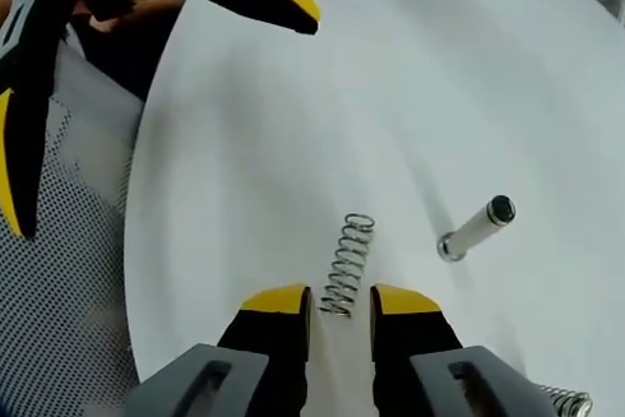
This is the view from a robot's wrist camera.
[request] 2.8 centimetres wide hole, the spring at (347, 273) pass or not
(yes/no)
[reply] Yes
[request] camera to the spring at (347, 273) distance pls
Answer in cm. Round it. Write numbers in words.
[reply] Thirteen centimetres
